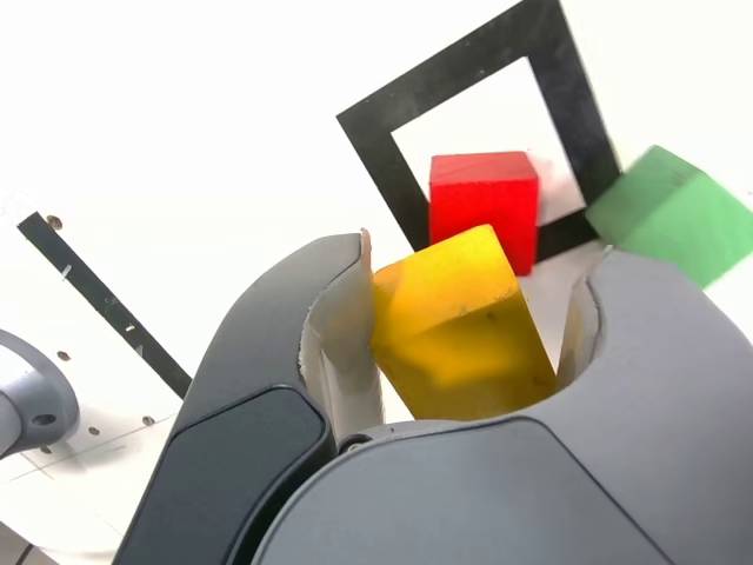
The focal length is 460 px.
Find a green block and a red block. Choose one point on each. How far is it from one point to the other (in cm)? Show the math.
Green block: pixel (671, 212), depth: about 16.2 cm
Red block: pixel (485, 212), depth: about 17.2 cm
Gap in the image plane: about 6.4 cm
Depth gap = 17.2 - 16.2 = 1.0 cm
Distance = sqrt(gap in the image plane^2 + depth gap^2) = sqrt(6.4^2 + 1.0^2) = 6.5 cm
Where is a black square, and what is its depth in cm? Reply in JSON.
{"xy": [435, 82], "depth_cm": 18.9}
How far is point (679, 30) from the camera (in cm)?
16.9
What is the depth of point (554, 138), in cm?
19.3
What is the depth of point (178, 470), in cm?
6.5
